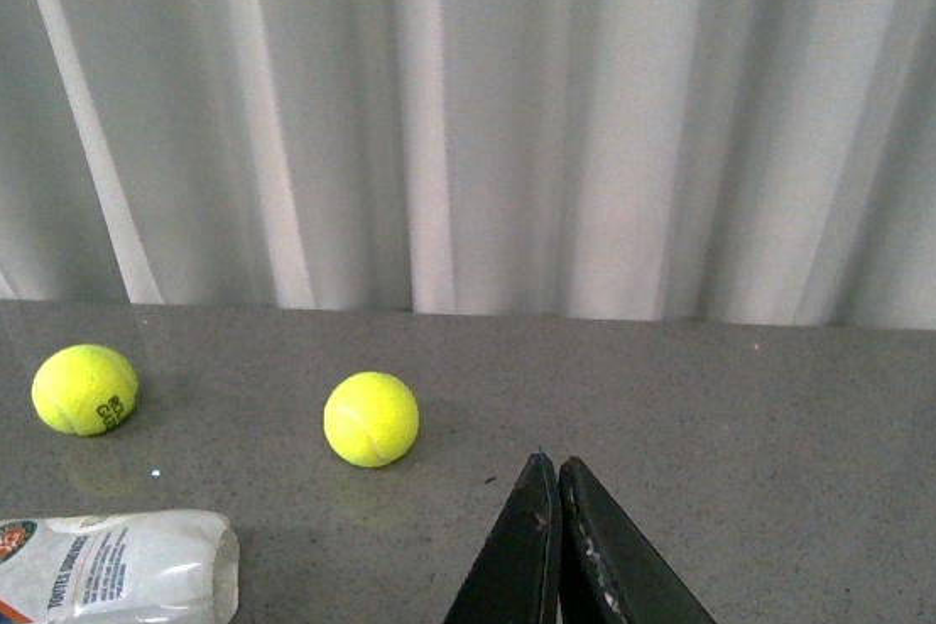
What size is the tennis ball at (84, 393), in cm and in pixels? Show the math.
True size ≈ 6.8 cm
Edge pixels: (84, 345), (84, 435)
Size in pixels = 435 − 345 = 90 px
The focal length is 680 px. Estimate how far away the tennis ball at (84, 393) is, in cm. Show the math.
Depth = focal length × true size ÷ size in pixels = 680 × 6.8 ÷ 90 = 51.4 cm
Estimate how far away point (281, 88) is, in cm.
56.4
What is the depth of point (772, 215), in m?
0.630
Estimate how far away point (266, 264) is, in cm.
70.9
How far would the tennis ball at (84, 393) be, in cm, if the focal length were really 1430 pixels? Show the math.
Depth = focal length × true size ÷ size in pixels = 1430 × 6.8 ÷ 90 = 108.0 cm
